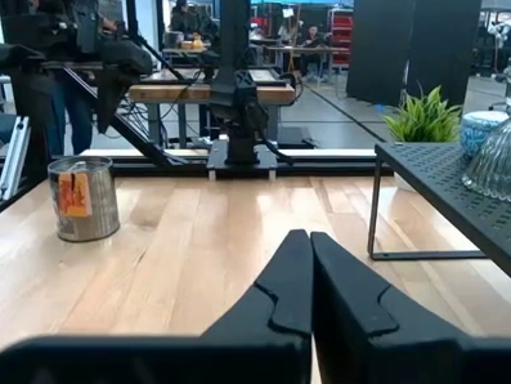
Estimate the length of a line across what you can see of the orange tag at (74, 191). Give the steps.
Physical span ≈ 5.1 cm
Opposite edges: (74, 174), (74, 215)
Span in pixels = 215 - 174 = 41 px
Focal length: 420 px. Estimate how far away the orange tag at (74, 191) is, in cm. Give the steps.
Distance = focal length · physical span / span in pixels = 420 · 5.1 / 41 = 52.2 cm
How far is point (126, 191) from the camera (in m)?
0.685
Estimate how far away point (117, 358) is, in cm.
3.4
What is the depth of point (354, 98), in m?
4.732
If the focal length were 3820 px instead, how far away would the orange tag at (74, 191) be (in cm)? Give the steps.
Distance = focal length · physical span / span in pixels = 3820 · 5.1 / 41 = 475.2 cm
